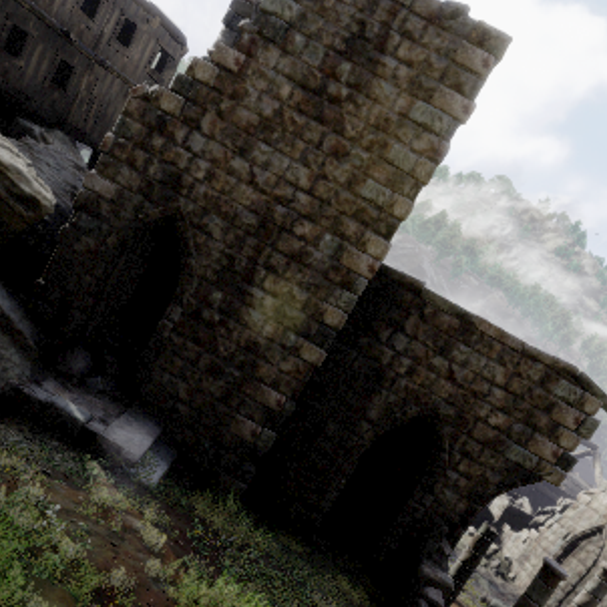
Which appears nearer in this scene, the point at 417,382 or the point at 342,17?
the point at 342,17

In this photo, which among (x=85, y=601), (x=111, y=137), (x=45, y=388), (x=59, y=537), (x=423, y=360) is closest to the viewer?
(x=85, y=601)

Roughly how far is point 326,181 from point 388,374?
4418mm

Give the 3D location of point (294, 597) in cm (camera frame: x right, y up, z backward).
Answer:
(-17, -487, -1020)

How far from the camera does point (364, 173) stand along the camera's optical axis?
520 inches

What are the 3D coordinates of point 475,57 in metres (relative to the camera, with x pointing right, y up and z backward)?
(3.06, 4.47, -13.09)

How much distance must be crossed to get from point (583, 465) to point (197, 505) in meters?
76.6

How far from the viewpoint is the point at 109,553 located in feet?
25.9

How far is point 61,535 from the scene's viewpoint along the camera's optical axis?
7599mm

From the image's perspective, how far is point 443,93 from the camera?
13.1 metres

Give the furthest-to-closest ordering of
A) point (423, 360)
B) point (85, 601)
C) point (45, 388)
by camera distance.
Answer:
point (423, 360) → point (45, 388) → point (85, 601)

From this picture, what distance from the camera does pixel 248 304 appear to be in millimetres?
13285

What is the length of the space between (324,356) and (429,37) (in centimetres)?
631

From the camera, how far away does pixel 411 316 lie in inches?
569

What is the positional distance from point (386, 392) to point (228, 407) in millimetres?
3607

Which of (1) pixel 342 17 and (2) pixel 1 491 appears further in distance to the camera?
(1) pixel 342 17

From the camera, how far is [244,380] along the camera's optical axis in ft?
43.8

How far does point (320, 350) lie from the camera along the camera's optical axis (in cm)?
1331

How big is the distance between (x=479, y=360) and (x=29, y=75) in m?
18.8

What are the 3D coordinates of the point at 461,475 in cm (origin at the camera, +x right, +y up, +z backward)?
(345, -390, -1463)

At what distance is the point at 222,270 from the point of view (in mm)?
13245

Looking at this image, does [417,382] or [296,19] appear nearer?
[296,19]

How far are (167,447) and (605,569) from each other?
1333 cm
